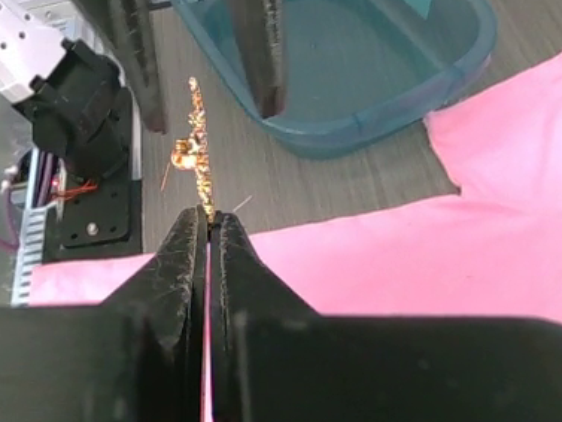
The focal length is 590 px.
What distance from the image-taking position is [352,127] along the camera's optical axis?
489 mm

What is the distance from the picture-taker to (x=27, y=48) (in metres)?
0.45

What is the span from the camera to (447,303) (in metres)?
0.49

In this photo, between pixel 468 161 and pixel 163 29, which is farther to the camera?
pixel 163 29

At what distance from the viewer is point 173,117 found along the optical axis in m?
0.63

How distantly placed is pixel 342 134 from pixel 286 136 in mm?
48

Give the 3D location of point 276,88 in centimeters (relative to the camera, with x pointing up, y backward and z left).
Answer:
(3.5, -16.4, 0.1)

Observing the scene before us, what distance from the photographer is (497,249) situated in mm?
505

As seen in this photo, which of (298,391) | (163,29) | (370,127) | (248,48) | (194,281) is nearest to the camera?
(298,391)

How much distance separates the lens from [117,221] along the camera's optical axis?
55.6cm

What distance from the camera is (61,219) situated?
1.856 ft

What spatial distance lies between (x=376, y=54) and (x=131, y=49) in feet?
1.71

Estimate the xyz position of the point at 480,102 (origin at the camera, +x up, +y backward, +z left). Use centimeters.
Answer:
(10.7, -58.3, -19.4)

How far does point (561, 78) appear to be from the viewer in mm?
583

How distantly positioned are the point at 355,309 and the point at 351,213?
0.297ft

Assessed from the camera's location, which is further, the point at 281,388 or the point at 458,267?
the point at 458,267

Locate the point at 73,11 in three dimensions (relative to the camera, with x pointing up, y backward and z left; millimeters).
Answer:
(269, -743, 279)

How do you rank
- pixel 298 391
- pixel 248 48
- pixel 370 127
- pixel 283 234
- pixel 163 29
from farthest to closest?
pixel 163 29 > pixel 283 234 > pixel 370 127 > pixel 248 48 > pixel 298 391

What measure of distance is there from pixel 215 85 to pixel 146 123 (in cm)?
49.5

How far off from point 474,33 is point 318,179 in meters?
0.19

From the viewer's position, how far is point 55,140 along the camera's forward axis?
0.50 meters

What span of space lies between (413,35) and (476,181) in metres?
0.19

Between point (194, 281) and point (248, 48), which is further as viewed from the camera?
point (248, 48)
